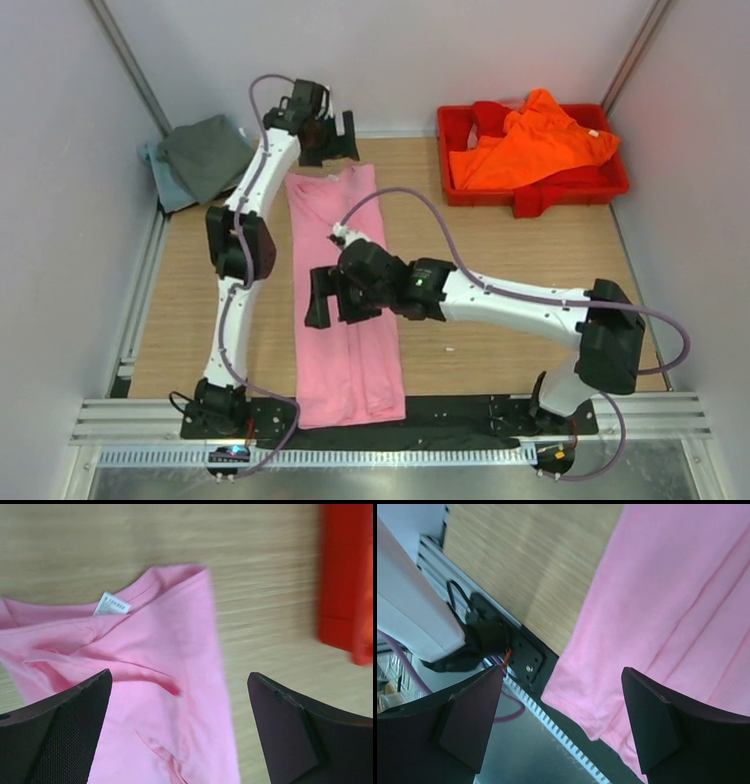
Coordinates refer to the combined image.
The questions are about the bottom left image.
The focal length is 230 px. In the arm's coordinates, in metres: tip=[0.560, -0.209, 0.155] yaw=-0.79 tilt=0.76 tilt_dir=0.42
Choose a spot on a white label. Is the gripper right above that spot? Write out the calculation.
White label: at (111, 605)
Spot straight below the gripper: (148, 644)
Error right in the image ≈ -0.038 m
Error up in the image ≈ 0.044 m
Image right, in the arm's axes = (cos(yaw), sin(yaw)) = (cos(-0.79), sin(-0.79)) = (0.704, -0.710)
Image up, in the arm's axes = (-sin(yaw), cos(yaw)) = (0.710, 0.704)
Move = error right × image right + error up × image up = -0.038 × (0.704, -0.710) + 0.044 × (0.710, 0.704) = (0.004, 0.058) m
New position = tip + move = (0.560, -0.209) + (0.004, 0.058) = (0.564, -0.151) m
Distance to move = √(0.004² + 0.058²) = 0.058 m
Lined up (within 0.02 m)? 0.058 ≥ 0.02, so no
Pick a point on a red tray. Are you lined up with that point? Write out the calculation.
Red tray: at (344, 574)
Spot straight below the gripper: (148, 644)
Error right in the image ≈ 0.250 m
Error up in the image ≈ 0.085 m
Image right, in the arm's axes = (cos(yaw), sin(yaw)) = (cos(-0.79), sin(-0.79)) = (0.704, -0.710)
Image up, in the arm's axes = (-sin(yaw), cos(yaw)) = (0.710, 0.704)
Move = error right × image right + error up × image up = 0.250 × (0.704, -0.710) + 0.085 × (0.710, 0.704) = (0.236, -0.118) m
New position = tip + move = (0.560, -0.209) + (0.236, -0.118) = (0.796, -0.327) m
Distance to move = √(0.236² + (-0.118)²) = 0.264 m
Lined up (within 0.02 m)? 0.264 ≥ 0.02, so no
